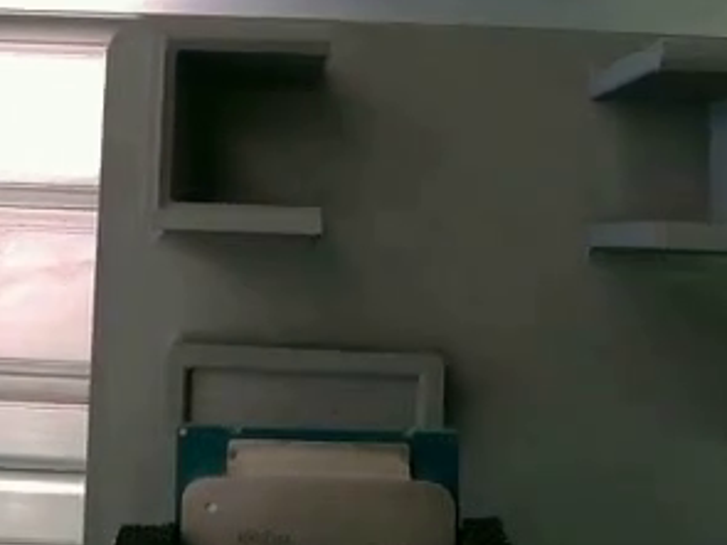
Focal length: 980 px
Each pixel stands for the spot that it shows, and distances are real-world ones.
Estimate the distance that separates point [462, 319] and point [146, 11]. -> 3.9 in
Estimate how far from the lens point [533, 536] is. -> 8.8 in
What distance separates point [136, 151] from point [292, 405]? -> 2.5 in
